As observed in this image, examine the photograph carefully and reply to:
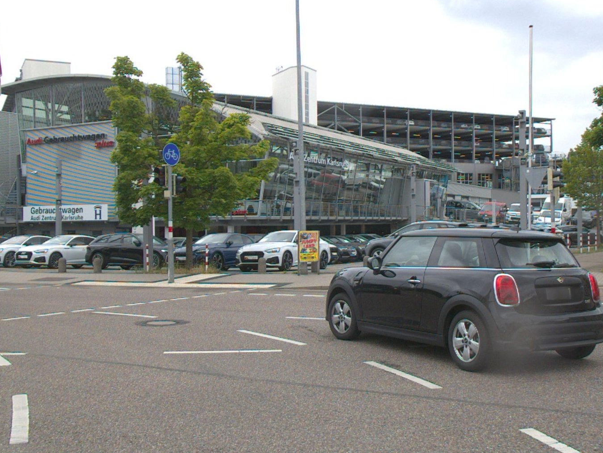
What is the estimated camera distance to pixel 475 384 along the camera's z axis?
263 inches

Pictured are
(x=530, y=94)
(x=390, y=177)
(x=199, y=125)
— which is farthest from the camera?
(x=390, y=177)

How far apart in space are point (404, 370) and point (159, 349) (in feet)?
10.2

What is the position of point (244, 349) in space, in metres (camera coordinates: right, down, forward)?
(-0.69, 1.42, 8.77)

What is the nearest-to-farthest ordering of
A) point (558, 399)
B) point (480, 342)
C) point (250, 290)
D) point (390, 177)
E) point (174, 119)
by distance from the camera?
point (558, 399)
point (480, 342)
point (250, 290)
point (174, 119)
point (390, 177)

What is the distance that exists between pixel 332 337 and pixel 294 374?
2491mm

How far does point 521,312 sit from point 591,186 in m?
34.3

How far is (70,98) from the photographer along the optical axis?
186 ft

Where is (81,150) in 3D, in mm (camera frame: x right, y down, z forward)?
(-15349, -5020, 50480)

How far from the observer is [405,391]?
650 centimetres

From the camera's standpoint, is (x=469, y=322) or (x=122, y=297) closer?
(x=469, y=322)

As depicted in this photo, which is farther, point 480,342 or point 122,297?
point 122,297

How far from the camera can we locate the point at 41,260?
1144 inches

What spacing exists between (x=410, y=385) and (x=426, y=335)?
1452mm

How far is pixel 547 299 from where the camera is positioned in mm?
6847

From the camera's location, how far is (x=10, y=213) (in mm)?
55407

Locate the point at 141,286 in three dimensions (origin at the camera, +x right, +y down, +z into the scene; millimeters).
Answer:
(-4382, 1555, 19813)

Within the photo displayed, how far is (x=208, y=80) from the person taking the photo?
76.8 feet

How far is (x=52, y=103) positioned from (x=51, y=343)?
46.3m

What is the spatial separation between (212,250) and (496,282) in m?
19.2

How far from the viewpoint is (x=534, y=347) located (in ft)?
22.0

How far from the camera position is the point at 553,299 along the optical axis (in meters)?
7.10
